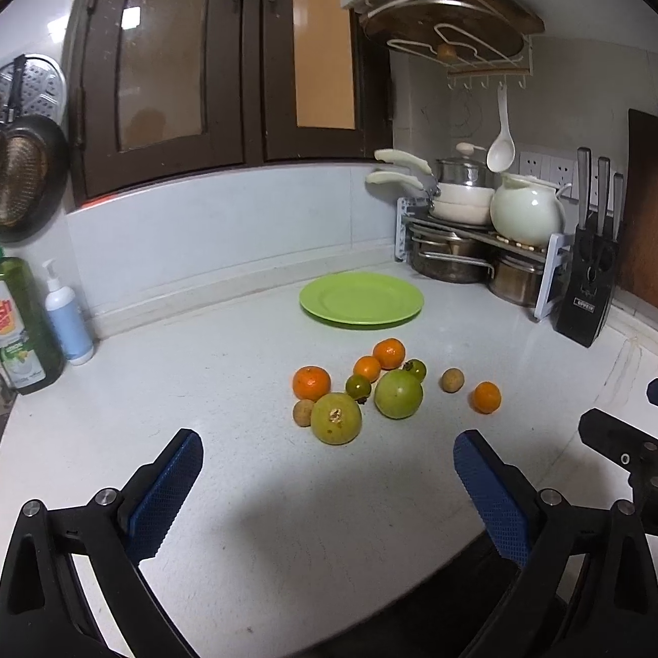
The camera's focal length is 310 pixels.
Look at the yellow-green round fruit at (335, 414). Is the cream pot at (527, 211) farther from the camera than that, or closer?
farther
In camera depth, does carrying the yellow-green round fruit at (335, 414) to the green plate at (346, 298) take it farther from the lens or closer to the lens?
farther
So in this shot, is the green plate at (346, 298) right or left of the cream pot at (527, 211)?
left
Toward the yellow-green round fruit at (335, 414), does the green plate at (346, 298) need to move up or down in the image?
down
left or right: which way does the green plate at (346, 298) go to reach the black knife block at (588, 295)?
right
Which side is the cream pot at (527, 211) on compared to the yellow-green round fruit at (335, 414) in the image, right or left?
right
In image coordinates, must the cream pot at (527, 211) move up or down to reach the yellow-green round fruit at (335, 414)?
down
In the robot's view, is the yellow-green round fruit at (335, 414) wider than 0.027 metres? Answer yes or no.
Yes.
